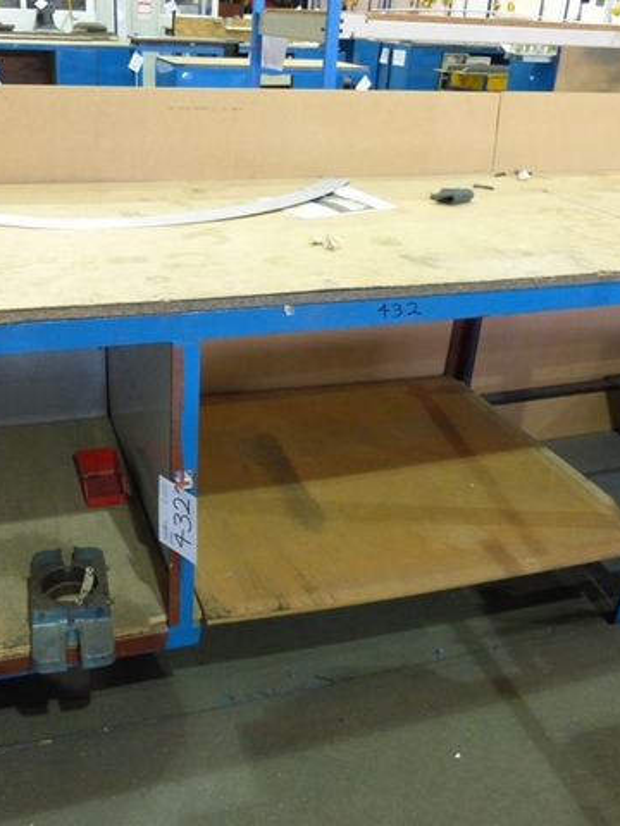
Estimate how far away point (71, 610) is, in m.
1.432
